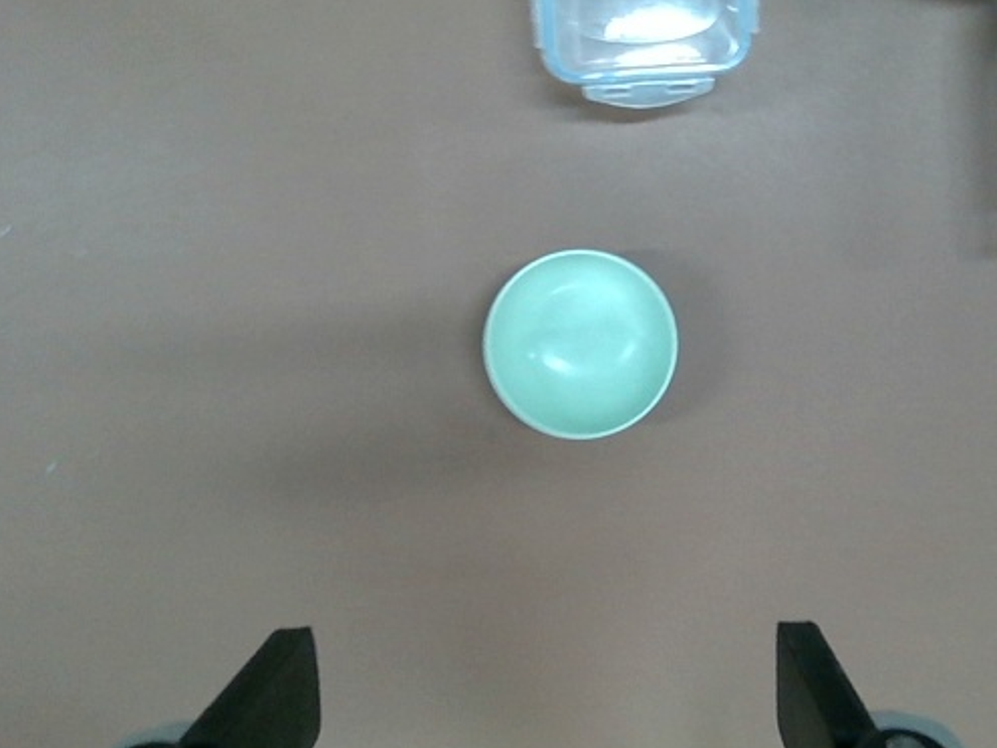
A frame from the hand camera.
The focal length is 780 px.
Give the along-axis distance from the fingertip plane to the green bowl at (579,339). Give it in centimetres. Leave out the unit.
42.2

